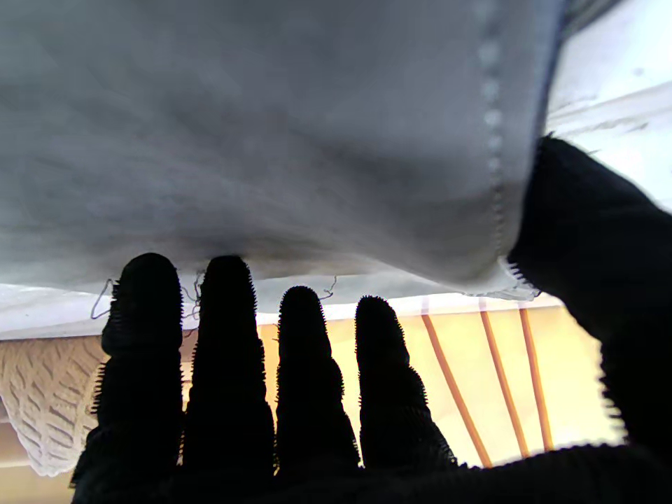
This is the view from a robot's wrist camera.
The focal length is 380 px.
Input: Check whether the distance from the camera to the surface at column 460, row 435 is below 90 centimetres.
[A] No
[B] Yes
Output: B
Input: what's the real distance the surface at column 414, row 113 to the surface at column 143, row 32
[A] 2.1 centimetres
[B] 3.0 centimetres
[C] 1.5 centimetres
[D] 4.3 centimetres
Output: D
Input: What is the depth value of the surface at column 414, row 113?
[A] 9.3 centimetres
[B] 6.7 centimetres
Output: B
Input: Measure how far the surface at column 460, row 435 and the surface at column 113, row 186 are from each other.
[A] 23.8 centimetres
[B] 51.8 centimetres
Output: B
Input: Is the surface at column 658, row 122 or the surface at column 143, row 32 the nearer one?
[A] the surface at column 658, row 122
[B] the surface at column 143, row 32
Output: B
